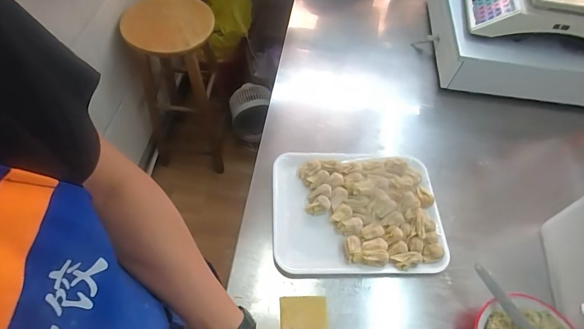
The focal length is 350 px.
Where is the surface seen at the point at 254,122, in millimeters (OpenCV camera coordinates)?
(-164, -185, 1541)

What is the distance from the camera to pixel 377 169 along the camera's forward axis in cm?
73.5

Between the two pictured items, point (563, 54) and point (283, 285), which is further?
point (563, 54)

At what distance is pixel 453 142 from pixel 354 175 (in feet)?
0.830

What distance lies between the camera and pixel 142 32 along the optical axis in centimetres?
107.2

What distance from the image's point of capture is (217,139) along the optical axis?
5.346 ft

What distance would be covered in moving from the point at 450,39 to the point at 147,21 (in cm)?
88.7

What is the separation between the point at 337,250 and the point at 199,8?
0.928 metres

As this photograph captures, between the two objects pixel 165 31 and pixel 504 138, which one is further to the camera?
pixel 165 31

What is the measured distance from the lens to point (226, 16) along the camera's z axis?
1432 mm

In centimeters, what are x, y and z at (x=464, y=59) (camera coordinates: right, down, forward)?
(39.0, -23.8, 80.8)

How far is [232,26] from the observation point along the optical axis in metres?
1.442

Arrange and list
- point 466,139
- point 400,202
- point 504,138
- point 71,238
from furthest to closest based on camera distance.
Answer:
point 504,138 → point 466,139 → point 400,202 → point 71,238

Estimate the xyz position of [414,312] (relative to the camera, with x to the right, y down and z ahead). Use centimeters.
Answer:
(21.5, 26.0, 61.4)

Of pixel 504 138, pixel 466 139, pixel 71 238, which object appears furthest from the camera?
pixel 504 138

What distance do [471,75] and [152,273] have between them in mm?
811

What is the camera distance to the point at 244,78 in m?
1.614

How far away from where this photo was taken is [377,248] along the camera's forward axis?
0.639 metres

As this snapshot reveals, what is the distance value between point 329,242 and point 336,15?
2.716 ft

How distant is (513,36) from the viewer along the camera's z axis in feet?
2.598

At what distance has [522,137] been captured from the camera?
916 millimetres

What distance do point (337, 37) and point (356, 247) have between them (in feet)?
2.793

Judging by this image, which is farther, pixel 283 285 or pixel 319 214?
pixel 319 214
